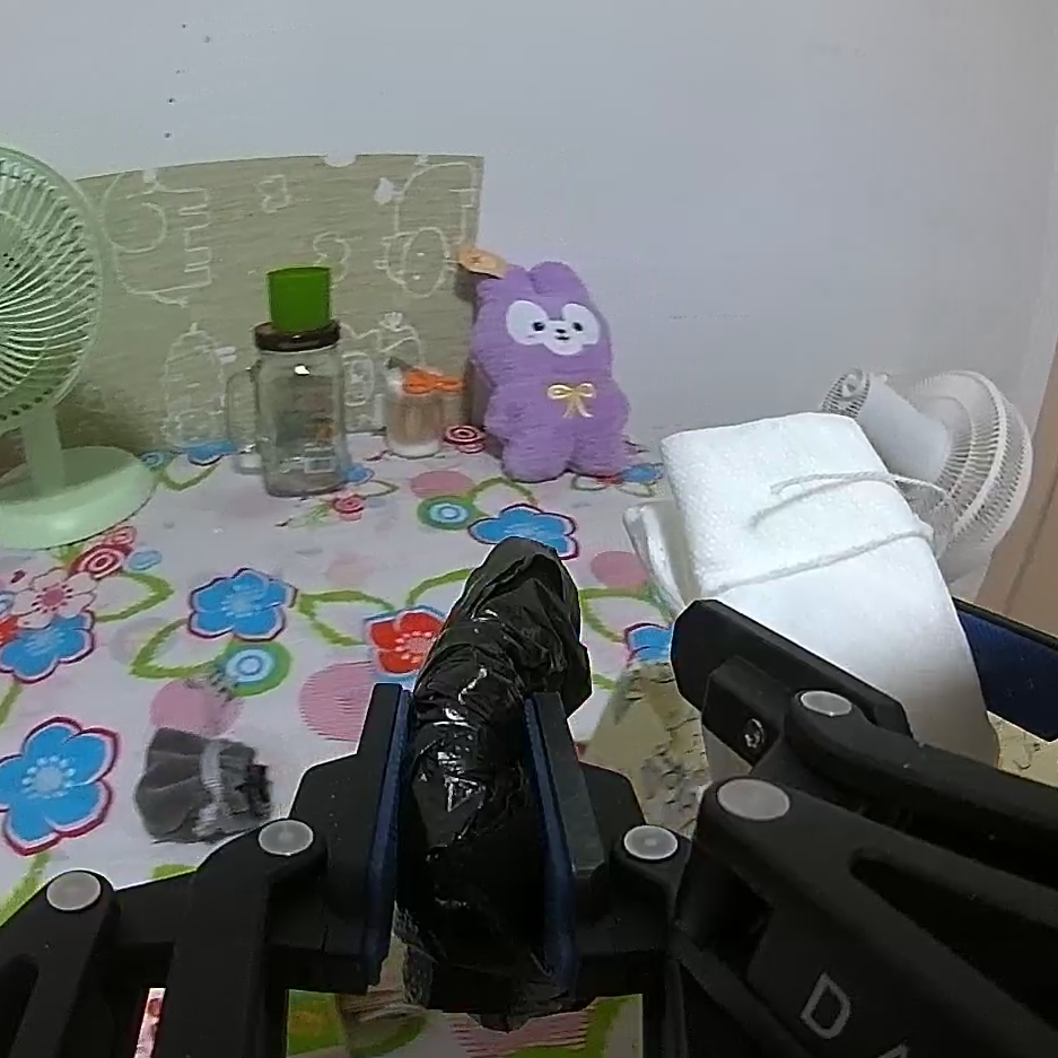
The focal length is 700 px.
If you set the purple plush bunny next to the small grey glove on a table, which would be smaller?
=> the small grey glove
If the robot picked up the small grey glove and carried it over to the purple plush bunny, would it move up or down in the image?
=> up
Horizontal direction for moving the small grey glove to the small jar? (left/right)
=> right
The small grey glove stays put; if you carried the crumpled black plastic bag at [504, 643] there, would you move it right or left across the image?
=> left
